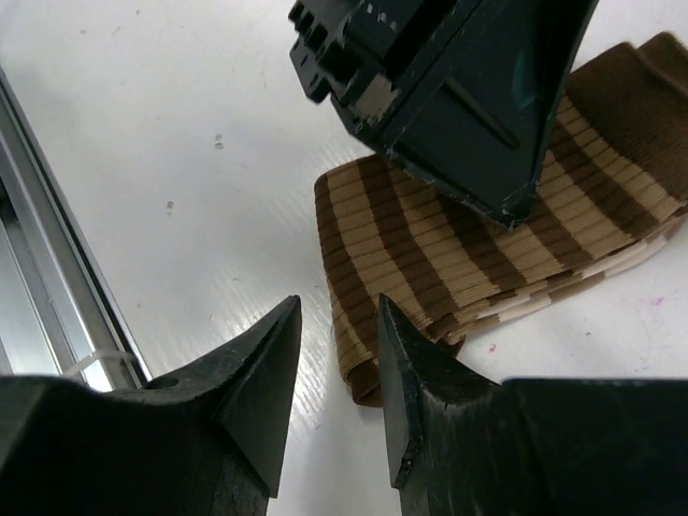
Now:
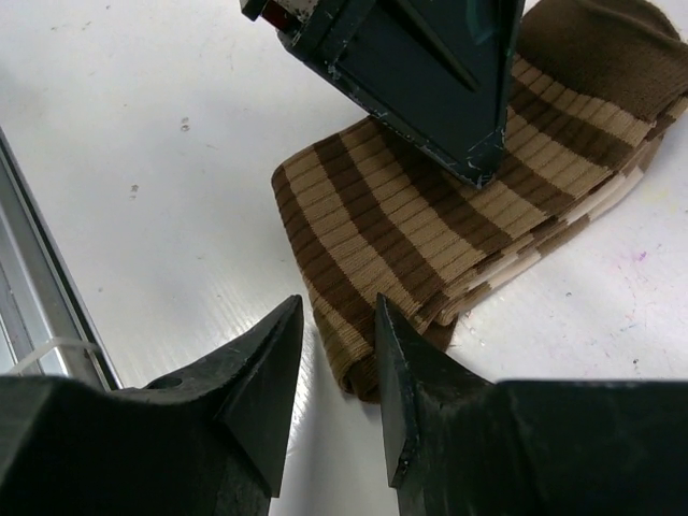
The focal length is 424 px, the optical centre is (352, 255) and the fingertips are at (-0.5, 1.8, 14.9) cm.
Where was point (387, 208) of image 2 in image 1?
[415, 229]
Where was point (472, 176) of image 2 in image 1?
[505, 221]
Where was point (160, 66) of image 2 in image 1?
[193, 79]
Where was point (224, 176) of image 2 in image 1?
[258, 198]
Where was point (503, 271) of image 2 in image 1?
[514, 308]
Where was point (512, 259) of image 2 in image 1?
[524, 299]
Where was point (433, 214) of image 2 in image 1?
[457, 243]
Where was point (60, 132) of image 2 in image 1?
[93, 142]
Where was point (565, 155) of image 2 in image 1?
[594, 213]
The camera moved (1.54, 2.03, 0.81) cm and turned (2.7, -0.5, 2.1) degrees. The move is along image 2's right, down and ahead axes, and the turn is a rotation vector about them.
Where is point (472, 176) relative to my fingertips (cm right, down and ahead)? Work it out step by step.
Match in image 1: (505, 221)
Lens distortion: small
Corrected for the turn = (505, 221) rotated by (-2.7, 0.5, -2.1) degrees = (508, 235)
Shift in y = 235 - 176 = 59 px
Pixels from centre = 235 - 255 = -20 px
Depth = (focal length · move down - pixels from centre · move ahead) / shift = (424 · 2.03 - (-20) · 0.81) / 59 = (860.72 - (-16.2)) / 59 = 876.92 / 59 = 14.9 cm
Right of the camera = (x - centre x) · depth / focal length = (472 - 352) · 14.9 / 424 = 4.2 cm
Down from the camera = (y - centre y) · depth / focal length = (176 - 255) · 14.9 / 424 = -2.8 cm
From the fingertips = (right, down, depth) - fingertips = (4.2, -2.8, 14.9) - (-0.5, 1.8, 14.9) = (4.7, -4.6, 0.0) cm
Would the fingertips close on that exact spot? no
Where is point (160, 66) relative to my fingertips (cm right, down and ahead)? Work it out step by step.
Match in image 1: (193, 79)
Lens distortion: small
Corrected for the turn = (193, 79) rotated by (-2.7, 0.5, -2.1) degrees = (194, 108)
Shift in y = 108 - 66 = 42 px
Pixels from centre = 108 - 255 = -147 px
Depth = (focal length · move down - pixels from centre · move ahead) / shift = (424 · 2.03 - (-147) · 0.81) / 42 = (860.72 - (-119.07)) / 42 = 979.79 / 42 = 23.3 cm
Right of the camera ≈ -10.7 cm
Down from the camera ≈ -10.5 cm
From the fingertips = (right, down, depth) - fingertips = (-10.7, -10.5, 23.3) - (-0.5, 1.8, 14.9) = (-10.2, -12.3, 8.4) cm
Would the fingertips close on that exact spot? no
